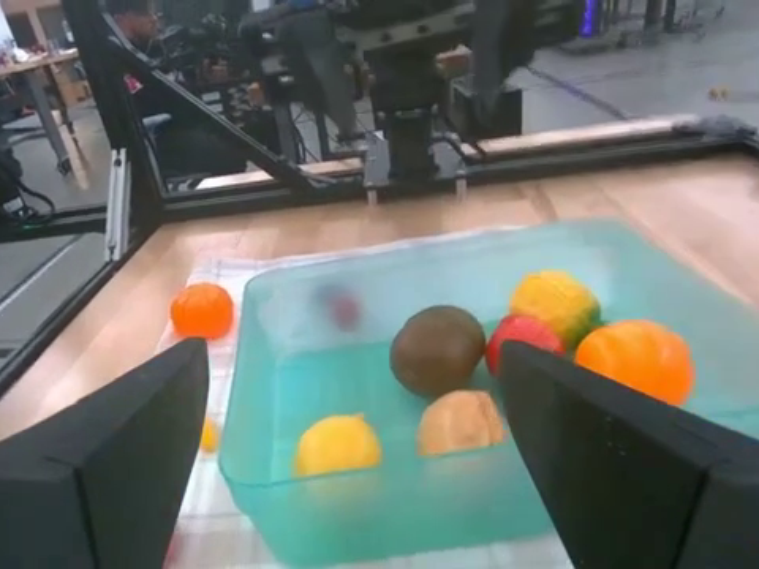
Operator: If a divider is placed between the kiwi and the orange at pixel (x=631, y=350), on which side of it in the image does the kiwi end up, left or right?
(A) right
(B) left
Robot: (B)
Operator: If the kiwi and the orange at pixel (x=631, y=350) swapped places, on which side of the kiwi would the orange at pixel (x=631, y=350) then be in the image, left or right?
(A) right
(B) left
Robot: (B)
